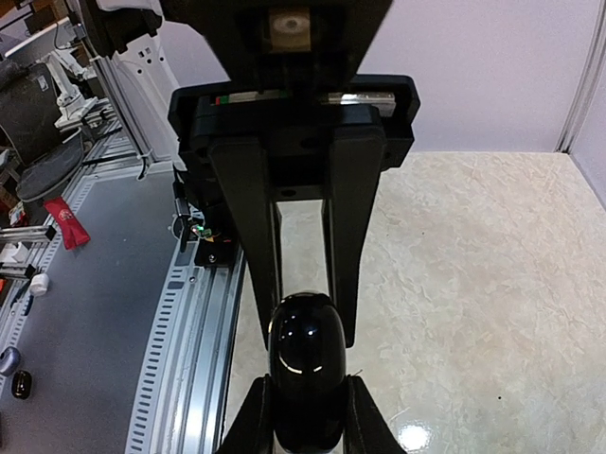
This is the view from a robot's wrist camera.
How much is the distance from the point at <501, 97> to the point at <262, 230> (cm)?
66.1

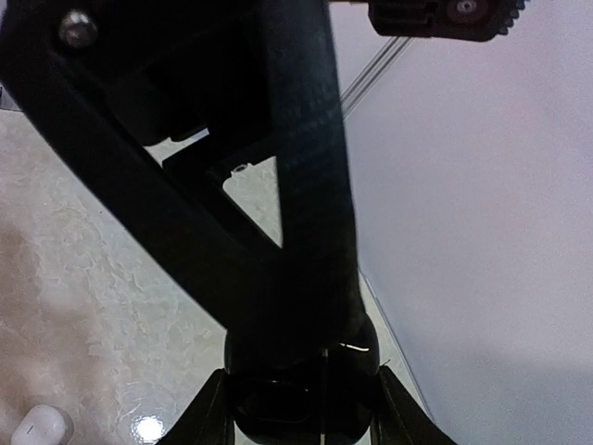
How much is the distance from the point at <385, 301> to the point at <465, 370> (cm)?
21.7

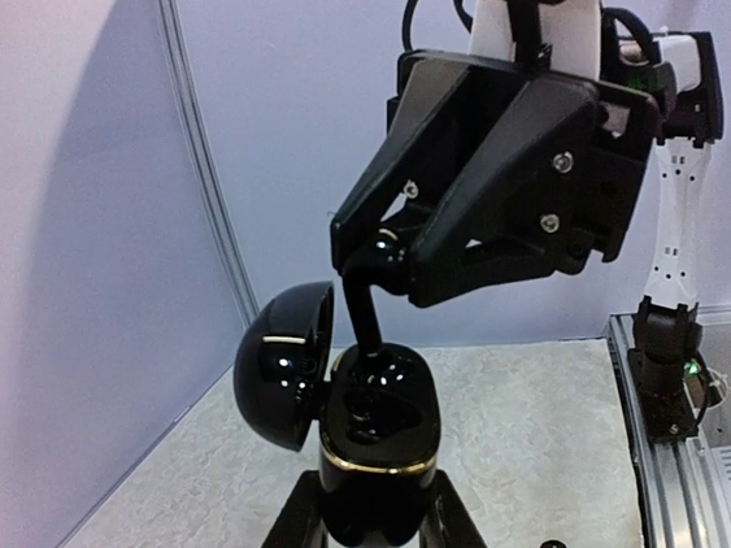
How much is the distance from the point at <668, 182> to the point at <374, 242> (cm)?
46.5

